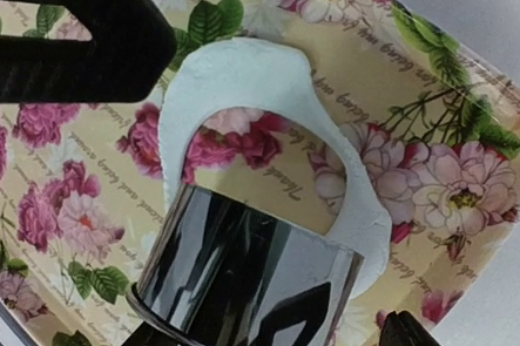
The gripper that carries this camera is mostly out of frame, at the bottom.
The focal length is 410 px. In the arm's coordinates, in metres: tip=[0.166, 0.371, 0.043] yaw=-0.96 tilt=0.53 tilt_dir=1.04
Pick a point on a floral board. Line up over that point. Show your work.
Floral board: at (47, 191)
Going straight down, the gripper lands at: (291, 331)
Gap right in the picture ≈ -0.125 m
Gap up in the picture ≈ 0.023 m
Picture right, in the arm's axes = (cos(yaw), sin(yaw)) = (cos(-0.96), sin(-0.96)) = (0.574, -0.819)
Picture up, in the arm's axes = (-sin(yaw), cos(yaw)) = (0.819, 0.574)
Move = gap right × picture right + gap up × picture up = -0.125 × (0.574, -0.819) + 0.023 × (0.819, 0.574) = (-0.053, 0.116) m
Target = tip + move = (0.166, 0.371) + (-0.053, 0.116) = (0.113, 0.487) m
Length of the move = √((-0.053)² + 0.116²) = 0.128 m
Lined up before moving (within 0.02 m)? 0.128 ≥ 0.02, so no
